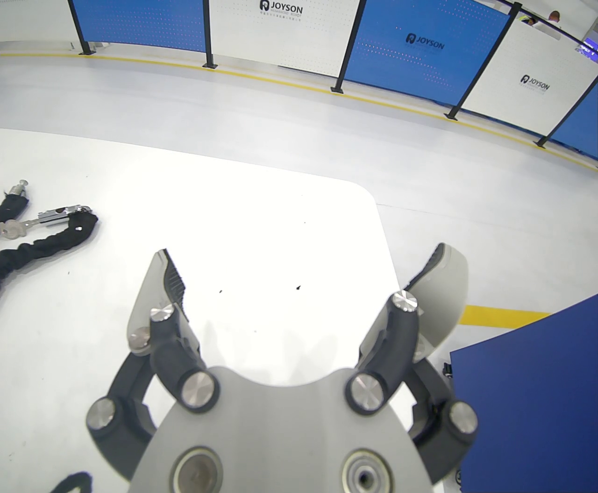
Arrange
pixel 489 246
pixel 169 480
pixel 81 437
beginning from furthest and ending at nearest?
pixel 489 246
pixel 81 437
pixel 169 480

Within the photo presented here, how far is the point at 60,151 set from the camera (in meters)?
0.365

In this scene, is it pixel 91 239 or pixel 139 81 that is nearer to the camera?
pixel 91 239

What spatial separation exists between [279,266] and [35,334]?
0.253 m

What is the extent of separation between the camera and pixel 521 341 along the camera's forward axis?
562 mm

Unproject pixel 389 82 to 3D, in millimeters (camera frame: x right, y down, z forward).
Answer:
(1159, -1782, 2401)

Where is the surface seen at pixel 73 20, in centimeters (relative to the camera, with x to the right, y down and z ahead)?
(-224.1, -235.2, 207.3)

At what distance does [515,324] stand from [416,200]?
871mm

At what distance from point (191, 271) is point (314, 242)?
0.548ft

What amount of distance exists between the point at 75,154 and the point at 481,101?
3714mm

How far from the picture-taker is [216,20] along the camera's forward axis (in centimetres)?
211.2

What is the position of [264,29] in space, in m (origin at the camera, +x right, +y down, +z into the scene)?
(-0.216, -2.133, 2.143)

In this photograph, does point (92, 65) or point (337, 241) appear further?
point (92, 65)

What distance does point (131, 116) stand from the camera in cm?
164.9

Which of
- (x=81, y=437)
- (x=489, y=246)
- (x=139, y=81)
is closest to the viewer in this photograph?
(x=81, y=437)

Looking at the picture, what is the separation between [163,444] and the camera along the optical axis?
0.163ft

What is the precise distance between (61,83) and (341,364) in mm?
3108

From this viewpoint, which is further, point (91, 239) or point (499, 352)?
point (499, 352)

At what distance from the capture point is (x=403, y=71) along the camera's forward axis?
2.300m

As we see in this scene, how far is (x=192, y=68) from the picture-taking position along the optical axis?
93.19 inches

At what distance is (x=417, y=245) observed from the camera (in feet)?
4.067

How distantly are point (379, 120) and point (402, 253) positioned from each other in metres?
1.626

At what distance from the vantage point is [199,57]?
2.383m
